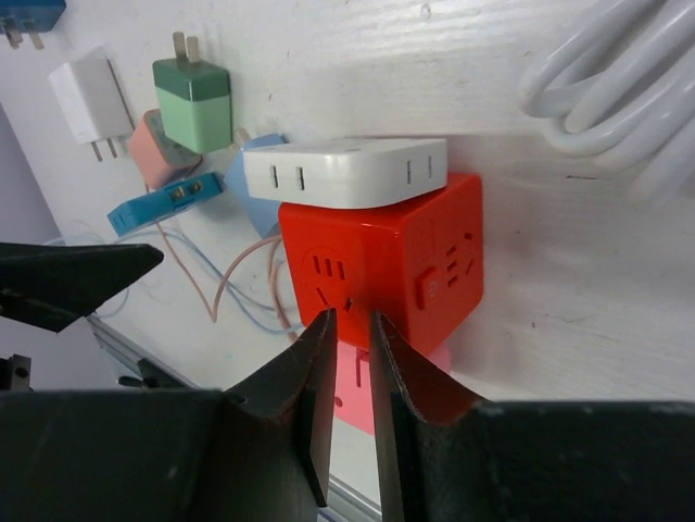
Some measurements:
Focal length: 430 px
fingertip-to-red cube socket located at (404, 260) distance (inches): 1.2
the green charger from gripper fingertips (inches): 6.4
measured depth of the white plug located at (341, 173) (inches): 4.8
